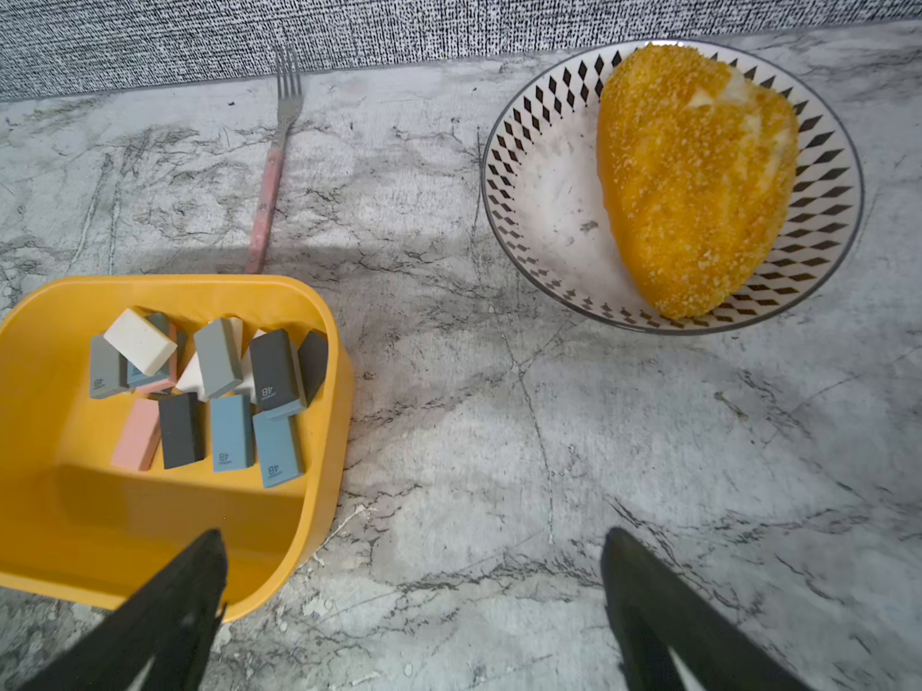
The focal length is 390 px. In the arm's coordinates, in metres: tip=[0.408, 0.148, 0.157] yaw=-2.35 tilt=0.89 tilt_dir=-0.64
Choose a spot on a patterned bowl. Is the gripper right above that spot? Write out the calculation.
Patterned bowl: at (542, 187)
Spot straight below the gripper: (461, 537)
Offset right in the image: about 0.070 m
Offset up in the image: about 0.215 m
Image right, in the arm's axes = (cos(yaw), sin(yaw)) = (cos(-2.35), sin(-2.35)) = (-0.703, -0.711)
Image up, in the arm's axes = (-sin(yaw), cos(yaw)) = (0.711, -0.703)
Move = offset right * image right + offset up * image up = 0.070 * (-0.703, -0.711) + 0.215 * (0.711, -0.703) = (0.104, -0.201) m
Goal = tip + move = (0.408, 0.148) + (0.104, -0.201) = (0.512, -0.053) m
Distance to move = sqrt(0.104^2 + (-0.201)^2) = 0.226 m
Lined up (within 0.02 m)? 0.226 >= 0.02, so no
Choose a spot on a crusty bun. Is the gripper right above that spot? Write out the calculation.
Crusty bun: at (696, 132)
Spot straight below the gripper: (461, 537)
Offset right in the image: about 0.130 m
Offset up in the image: about 0.172 m
Image right, in the arm's axes = (cos(yaw), sin(yaw)) = (cos(-2.35), sin(-2.35)) = (-0.703, -0.711)
Image up, in the arm's axes = (-sin(yaw), cos(yaw)) = (0.711, -0.703)
Move = offset right * image right + offset up * image up = 0.130 * (-0.703, -0.711) + 0.172 * (0.711, -0.703) = (0.031, -0.213) m
Goal = tip + move = (0.408, 0.148) + (0.031, -0.213) = (0.439, -0.065) m
Distance to move = sqrt(0.031^2 + (-0.213)^2) = 0.215 m
Lined up (within 0.02 m)? 0.215 >= 0.02, so no
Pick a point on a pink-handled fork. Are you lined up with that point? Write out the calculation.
Pink-handled fork: at (288, 79)
Spot straight below the gripper: (461, 537)
Offset right in the image: about -0.156 m
Offset up in the image: about 0.387 m
Image right, in the arm's axes = (cos(yaw), sin(yaw)) = (cos(-2.35), sin(-2.35)) = (-0.703, -0.711)
Image up, in the arm's axes = (-sin(yaw), cos(yaw)) = (0.711, -0.703)
Move = offset right * image right + offset up * image up = -0.156 * (-0.703, -0.711) + 0.387 * (0.711, -0.703) = (0.385, -0.161) m
Goal = tip + move = (0.408, 0.148) + (0.385, -0.161) = (0.793, -0.013) m
Distance to move = sqrt(0.385^2 + (-0.161)^2) = 0.417 m
Lined up (within 0.02 m)? 0.417 >= 0.02, so no
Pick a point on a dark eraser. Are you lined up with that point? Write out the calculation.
Dark eraser: at (180, 413)
Spot straight below the gripper: (461, 537)
Offset right in the image: about -0.185 m
Offset up in the image: about 0.069 m
Image right, in the arm's axes = (cos(yaw), sin(yaw)) = (cos(-2.35), sin(-2.35)) = (-0.703, -0.711)
Image up, in the arm's axes = (-sin(yaw), cos(yaw)) = (0.711, -0.703)
Move = offset right * image right + offset up * image up = -0.185 * (-0.703, -0.711) + 0.069 * (0.711, -0.703) = (0.179, 0.083) m
Goal = tip + move = (0.408, 0.148) + (0.179, 0.083) = (0.587, 0.231) m
Distance to move = sqrt(0.179^2 + 0.083^2) = 0.197 m
Lined up (within 0.02 m)? 0.197 >= 0.02, so no
